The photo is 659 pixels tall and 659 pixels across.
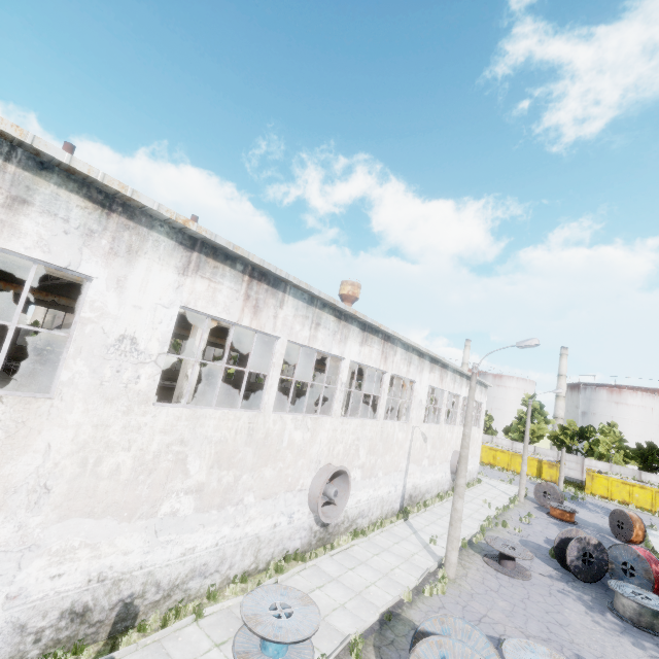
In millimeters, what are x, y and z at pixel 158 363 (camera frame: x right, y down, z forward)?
(-4313, 868, 8289)

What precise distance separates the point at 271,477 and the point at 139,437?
5036 mm

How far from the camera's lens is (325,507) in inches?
558

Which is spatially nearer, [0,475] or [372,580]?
[0,475]

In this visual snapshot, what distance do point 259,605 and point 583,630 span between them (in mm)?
11906

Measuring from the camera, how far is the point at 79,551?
720 centimetres

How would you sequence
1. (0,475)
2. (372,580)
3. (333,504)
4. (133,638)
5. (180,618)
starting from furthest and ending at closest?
1. (333,504)
2. (372,580)
3. (180,618)
4. (133,638)
5. (0,475)

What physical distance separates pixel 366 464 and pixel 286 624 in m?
8.93

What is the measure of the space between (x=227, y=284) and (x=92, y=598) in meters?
8.08

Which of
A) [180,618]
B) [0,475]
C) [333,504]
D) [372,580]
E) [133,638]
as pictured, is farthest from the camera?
[333,504]

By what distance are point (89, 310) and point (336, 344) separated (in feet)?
29.2

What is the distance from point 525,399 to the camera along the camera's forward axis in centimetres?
5266

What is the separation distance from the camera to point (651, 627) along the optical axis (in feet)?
41.3

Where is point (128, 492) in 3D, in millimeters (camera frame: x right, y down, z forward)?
(-4830, 3916, 7906)

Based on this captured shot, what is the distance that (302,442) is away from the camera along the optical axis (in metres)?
12.7

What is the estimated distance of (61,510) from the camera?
6902mm

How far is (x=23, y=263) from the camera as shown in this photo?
8375mm

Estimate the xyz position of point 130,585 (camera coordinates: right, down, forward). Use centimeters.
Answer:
(-487, 625, 805)

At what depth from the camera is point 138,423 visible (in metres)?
8.00

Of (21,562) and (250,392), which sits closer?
(21,562)

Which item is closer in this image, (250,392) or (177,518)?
(177,518)

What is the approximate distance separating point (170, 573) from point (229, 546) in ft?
6.07

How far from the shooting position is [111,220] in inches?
289
